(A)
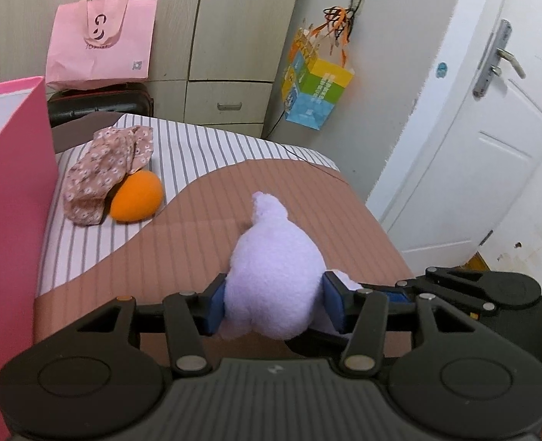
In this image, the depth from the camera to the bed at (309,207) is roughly 30.7 centimeters.
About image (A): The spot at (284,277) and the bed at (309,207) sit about 17.9 centimeters from each other.
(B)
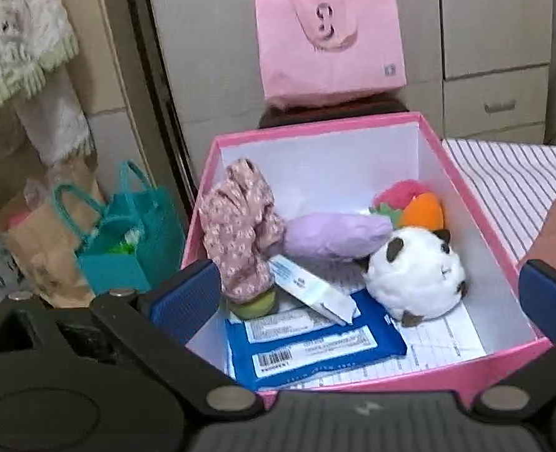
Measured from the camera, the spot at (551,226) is 41.4 centimeters away.
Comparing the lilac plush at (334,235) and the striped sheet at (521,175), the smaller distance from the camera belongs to the lilac plush.
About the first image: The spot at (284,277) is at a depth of 13.7 centimeters.
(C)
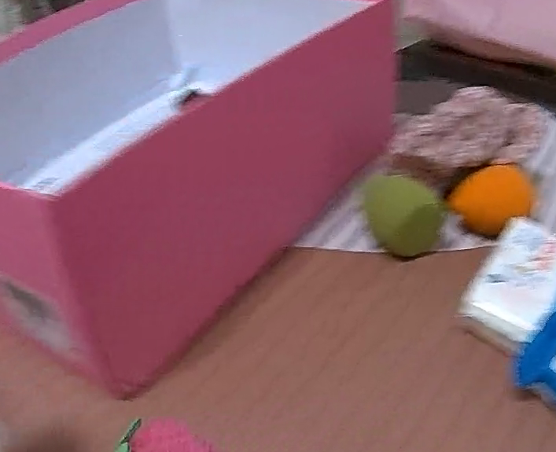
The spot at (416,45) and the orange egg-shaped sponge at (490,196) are 76.3 centimeters apart.
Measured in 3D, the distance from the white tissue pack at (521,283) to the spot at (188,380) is 16.5 centimeters.
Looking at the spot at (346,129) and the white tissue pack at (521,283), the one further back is the spot at (346,129).
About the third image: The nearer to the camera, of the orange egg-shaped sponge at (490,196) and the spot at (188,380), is the spot at (188,380).
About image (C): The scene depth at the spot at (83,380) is 25.3 centimeters.
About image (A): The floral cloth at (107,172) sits 19.0 centimeters from the camera.
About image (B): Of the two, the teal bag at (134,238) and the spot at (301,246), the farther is the teal bag at (134,238).
